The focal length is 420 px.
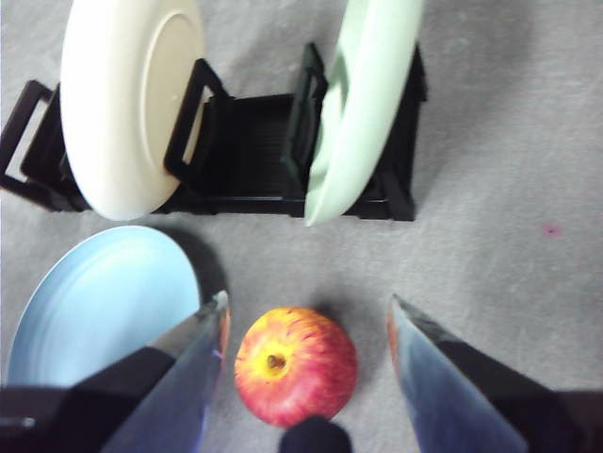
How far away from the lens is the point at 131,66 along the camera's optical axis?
0.820 feet

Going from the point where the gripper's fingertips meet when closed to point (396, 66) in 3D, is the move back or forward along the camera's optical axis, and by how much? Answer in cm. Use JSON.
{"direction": "forward", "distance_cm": 5.0}

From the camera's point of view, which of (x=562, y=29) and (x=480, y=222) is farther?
(x=562, y=29)

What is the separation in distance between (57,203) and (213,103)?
0.680ft

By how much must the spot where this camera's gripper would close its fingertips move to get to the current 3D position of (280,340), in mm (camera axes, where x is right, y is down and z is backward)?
(-17, 41, -114)

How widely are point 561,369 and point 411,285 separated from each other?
9.8cm

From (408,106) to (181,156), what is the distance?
0.177 m

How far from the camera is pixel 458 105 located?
0.333 meters

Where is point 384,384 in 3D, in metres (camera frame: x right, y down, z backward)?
(0.049, 0.104, -0.278)

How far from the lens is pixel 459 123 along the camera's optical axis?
0.327 m

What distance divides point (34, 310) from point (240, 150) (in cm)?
23.9

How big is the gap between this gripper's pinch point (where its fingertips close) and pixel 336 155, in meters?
0.086

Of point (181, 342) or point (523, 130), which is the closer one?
point (181, 342)

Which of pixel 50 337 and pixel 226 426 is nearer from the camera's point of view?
pixel 226 426

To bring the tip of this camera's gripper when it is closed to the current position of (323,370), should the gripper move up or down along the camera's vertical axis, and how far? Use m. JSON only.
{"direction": "down", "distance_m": 0.054}

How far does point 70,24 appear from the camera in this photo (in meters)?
0.226

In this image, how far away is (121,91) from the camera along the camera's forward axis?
0.806 ft

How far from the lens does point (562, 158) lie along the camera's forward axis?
288 mm

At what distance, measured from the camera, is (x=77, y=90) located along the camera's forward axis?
0.229 m

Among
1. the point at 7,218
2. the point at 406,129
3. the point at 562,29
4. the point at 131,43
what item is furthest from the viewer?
the point at 7,218

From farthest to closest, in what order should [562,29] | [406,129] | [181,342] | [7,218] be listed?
[7,218] → [562,29] → [406,129] → [181,342]

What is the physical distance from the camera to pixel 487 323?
26.8cm

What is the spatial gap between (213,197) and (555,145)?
263mm

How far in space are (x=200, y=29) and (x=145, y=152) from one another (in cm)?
12.7

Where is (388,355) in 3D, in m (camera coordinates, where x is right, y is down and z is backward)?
(0.053, 0.087, -0.283)

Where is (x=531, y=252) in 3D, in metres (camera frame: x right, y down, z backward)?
(0.142, 0.017, -0.273)

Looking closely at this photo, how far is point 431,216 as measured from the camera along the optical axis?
1.009ft
